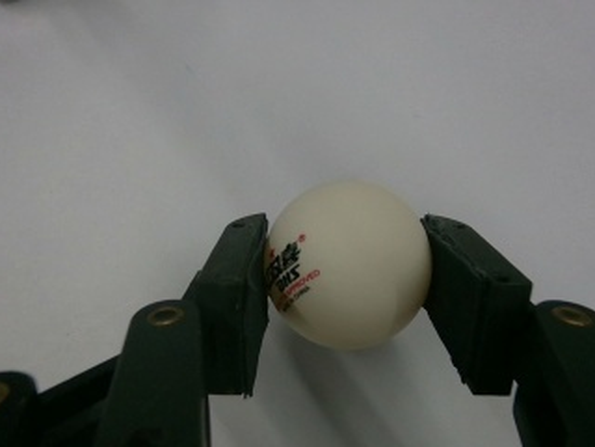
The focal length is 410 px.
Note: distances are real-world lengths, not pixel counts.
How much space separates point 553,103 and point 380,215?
134 millimetres

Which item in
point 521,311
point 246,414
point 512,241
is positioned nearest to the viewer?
point 521,311

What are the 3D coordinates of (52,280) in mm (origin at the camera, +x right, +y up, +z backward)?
(-73, -17, -123)

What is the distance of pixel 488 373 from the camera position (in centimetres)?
7.1

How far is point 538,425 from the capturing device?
0.062 meters

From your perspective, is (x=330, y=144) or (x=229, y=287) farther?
(x=330, y=144)

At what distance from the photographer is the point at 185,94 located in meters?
0.153

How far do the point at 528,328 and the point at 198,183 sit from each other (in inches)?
4.21

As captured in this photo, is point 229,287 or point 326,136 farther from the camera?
point 326,136

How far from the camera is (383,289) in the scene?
0.070m

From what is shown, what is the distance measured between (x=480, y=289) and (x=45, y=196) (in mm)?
133

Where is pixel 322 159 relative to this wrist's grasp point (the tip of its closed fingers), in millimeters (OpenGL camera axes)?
(-4, 29, -33)

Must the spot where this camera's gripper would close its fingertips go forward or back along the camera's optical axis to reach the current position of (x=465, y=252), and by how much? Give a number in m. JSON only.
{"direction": "back", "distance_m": 0.036}

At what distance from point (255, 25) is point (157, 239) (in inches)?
3.95

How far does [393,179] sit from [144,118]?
93mm

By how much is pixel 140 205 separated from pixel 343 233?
88 millimetres

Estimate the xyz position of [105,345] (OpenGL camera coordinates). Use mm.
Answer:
(-55, -35, -117)

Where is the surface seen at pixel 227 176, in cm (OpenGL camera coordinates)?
(-2.4, 1.6, -14.0)

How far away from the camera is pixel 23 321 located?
11.8cm

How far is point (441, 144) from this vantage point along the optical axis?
0.493 feet

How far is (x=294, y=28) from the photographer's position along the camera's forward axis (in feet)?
0.557

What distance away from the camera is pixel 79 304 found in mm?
121

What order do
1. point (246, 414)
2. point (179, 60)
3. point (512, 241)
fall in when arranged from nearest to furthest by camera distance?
point (246, 414) < point (512, 241) < point (179, 60)

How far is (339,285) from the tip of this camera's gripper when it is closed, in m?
0.044

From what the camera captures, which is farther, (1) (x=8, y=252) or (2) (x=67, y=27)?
(2) (x=67, y=27)

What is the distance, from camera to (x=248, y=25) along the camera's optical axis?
0.169 meters

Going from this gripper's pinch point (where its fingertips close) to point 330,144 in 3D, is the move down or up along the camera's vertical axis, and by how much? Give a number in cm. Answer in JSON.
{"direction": "up", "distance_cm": 3.5}
